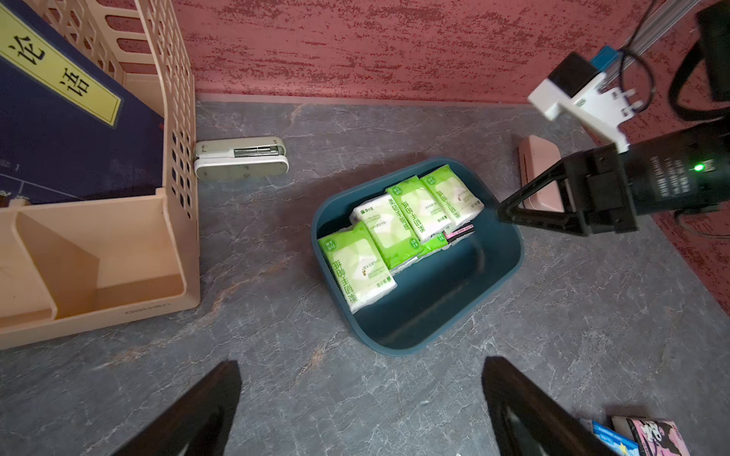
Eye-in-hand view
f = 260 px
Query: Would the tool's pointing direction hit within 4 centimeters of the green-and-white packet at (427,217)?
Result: No
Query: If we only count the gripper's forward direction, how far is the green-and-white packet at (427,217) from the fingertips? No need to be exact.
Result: Around 21 centimeters
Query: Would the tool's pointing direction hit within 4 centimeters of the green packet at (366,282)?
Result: No
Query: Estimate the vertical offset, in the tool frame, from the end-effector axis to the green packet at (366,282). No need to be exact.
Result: Down 7 centimeters
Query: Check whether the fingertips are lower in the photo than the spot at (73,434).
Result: No
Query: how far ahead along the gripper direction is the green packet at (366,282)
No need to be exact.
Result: Around 13 centimeters
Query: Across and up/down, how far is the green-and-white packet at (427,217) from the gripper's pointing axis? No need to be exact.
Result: Right 8 centimeters, down 4 centimeters
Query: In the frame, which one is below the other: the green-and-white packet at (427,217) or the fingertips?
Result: The fingertips
